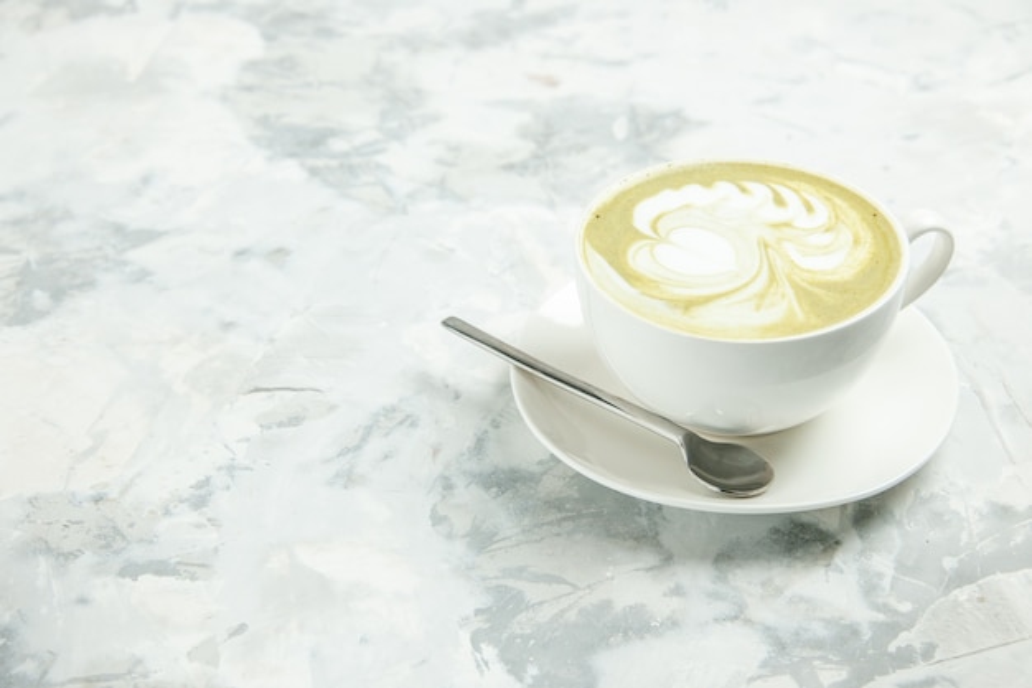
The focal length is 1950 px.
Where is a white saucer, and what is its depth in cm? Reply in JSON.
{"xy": [795, 454], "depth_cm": 66.9}
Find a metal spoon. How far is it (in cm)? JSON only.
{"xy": [693, 449], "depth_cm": 66.0}
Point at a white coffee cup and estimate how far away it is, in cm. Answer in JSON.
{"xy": [749, 360], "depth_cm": 63.4}
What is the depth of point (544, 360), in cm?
71.3
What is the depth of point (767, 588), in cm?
64.2
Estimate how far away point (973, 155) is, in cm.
87.3
